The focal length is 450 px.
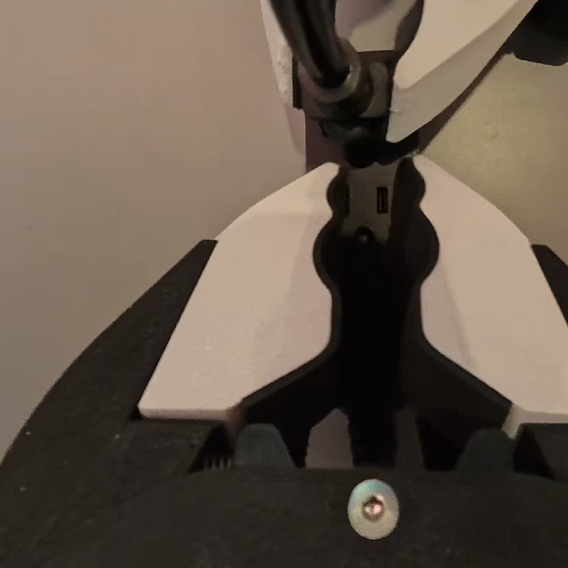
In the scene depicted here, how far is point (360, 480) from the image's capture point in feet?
0.185

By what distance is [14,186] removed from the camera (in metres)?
0.204

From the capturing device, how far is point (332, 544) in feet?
0.173

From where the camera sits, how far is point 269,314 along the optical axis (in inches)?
3.24

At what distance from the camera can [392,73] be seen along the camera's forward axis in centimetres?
9.9

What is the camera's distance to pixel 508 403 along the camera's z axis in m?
0.063

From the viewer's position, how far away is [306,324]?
7.9 centimetres

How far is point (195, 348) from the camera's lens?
0.079 meters

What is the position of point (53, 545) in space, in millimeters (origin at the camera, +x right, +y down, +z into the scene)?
(-23, 27, 63)

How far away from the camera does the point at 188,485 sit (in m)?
0.060
